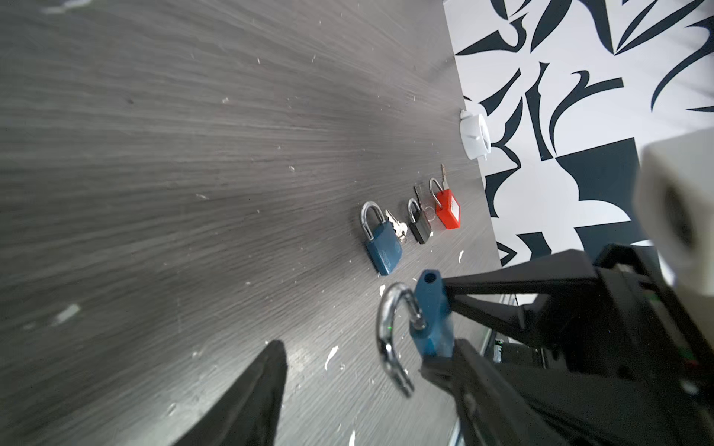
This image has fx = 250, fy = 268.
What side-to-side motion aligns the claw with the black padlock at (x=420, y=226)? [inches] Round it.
right by 3
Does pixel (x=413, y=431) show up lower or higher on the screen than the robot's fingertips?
lower
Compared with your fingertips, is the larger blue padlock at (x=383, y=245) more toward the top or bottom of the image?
top
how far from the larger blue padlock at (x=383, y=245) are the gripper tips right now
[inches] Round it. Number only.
5
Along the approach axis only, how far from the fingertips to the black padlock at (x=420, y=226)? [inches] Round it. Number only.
8
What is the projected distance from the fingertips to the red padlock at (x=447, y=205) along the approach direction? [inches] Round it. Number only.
10
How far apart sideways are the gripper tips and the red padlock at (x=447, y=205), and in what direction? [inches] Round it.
right by 5
